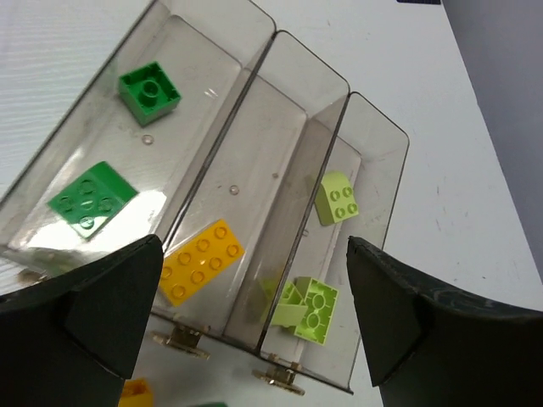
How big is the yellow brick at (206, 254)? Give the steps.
Physical size ≈ 6.3 cm
Endpoints: (162, 289), (233, 234)
Size in the image = √((233 - 162)² + (289 - 234)²) = 90 px
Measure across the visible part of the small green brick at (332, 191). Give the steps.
Physical size ≈ 4.5 cm
Endpoints: (327, 174), (340, 220)
Size in the image = √((340 - 327)² + (220 - 174)²) = 48 px
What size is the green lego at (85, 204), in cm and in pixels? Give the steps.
Physical size ≈ 4.4 cm
Endpoints: (68, 222), (117, 173)
Size in the image = √((117 - 68)² + (222 - 173)²) = 69 px
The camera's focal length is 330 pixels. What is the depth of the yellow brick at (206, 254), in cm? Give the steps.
Depth = focal length · physical size / size in the image = 330 · 6.3 / 90 = 23.1 cm
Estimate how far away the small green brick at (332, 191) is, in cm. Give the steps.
Depth = focal length · physical size / size in the image = 330 · 4.5 / 48 = 30.9 cm
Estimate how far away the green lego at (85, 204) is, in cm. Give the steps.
Depth = focal length · physical size / size in the image = 330 · 4.4 / 69 = 21.0 cm
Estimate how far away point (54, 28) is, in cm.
23.5
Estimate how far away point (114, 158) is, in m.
0.240
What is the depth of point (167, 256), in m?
0.225
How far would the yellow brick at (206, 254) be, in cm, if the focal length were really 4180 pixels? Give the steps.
Depth = focal length · physical size / size in the image = 4180 · 6.3 / 90 = 292.6 cm
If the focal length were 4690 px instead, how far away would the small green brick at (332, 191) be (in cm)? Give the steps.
Depth = focal length · physical size / size in the image = 4690 · 4.5 / 48 = 439.7 cm
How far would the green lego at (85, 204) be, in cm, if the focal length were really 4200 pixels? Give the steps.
Depth = focal length · physical size / size in the image = 4200 · 4.4 / 69 = 267.8 cm
